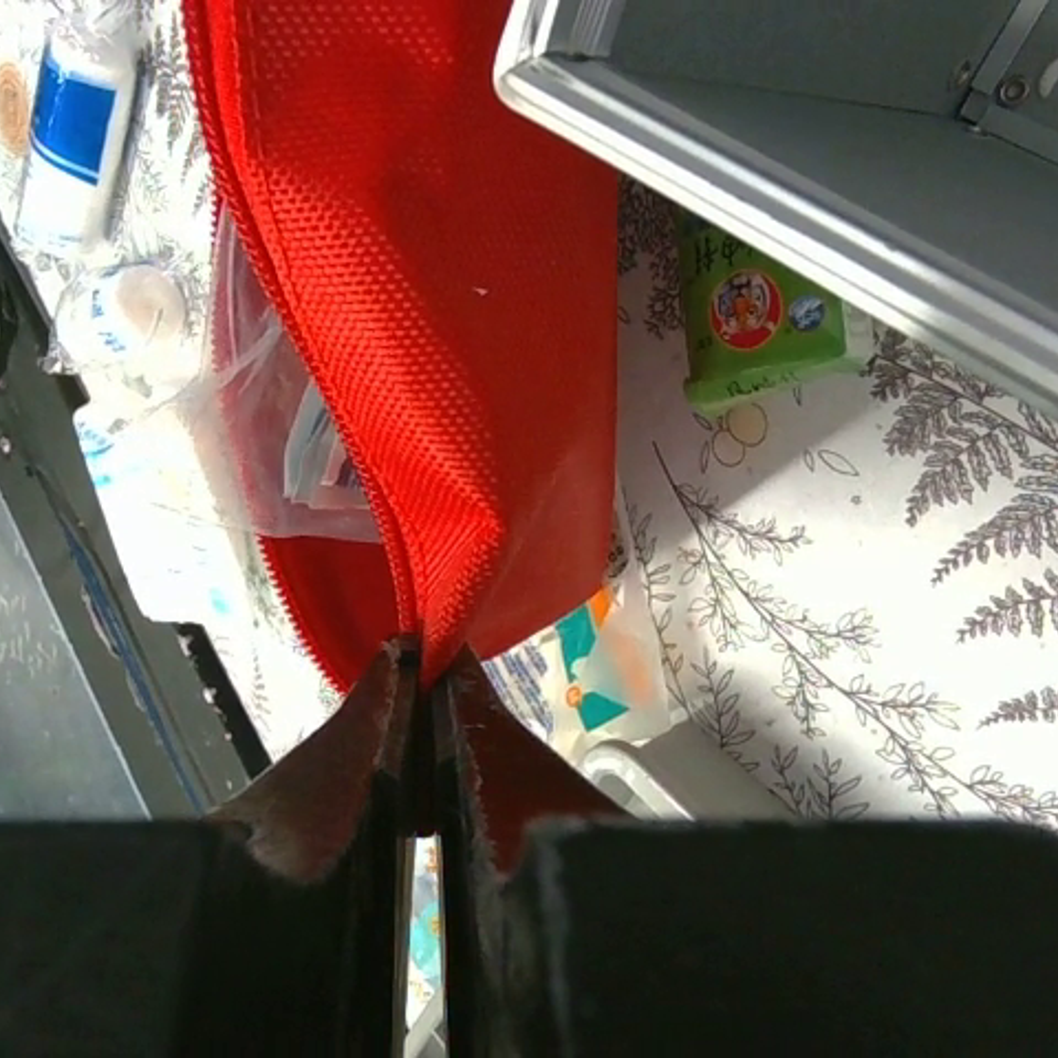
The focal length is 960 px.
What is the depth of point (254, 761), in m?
0.43
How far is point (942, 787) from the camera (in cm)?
20.1
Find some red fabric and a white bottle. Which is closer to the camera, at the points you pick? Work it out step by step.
Red fabric: at (426, 219), depth ≈ 10.6 cm
White bottle: at (95, 45), depth ≈ 34.6 cm
Compare the depths: 10.6 < 34.6
Answer: red fabric
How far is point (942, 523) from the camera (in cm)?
18.9
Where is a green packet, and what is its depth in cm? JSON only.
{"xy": [763, 320], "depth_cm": 18.2}
